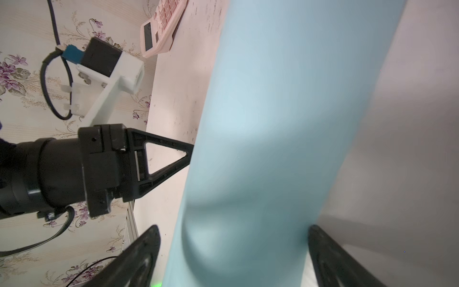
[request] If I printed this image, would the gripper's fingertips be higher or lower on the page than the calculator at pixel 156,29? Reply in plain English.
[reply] In the image, the gripper's fingertips appear lower than the calculator at pixel 156,29.
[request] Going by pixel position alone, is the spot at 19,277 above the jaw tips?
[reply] No.
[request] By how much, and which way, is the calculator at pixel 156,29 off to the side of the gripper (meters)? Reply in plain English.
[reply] With respect to the gripper tips, the lateral displacement of the calculator at pixel 156,29 is 0.162 meters to the left.
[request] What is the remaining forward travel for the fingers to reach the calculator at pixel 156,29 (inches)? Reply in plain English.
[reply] The calculator at pixel 156,29 lies ahead of the gripper tips, along the gripper axis, by 13.5 inches.
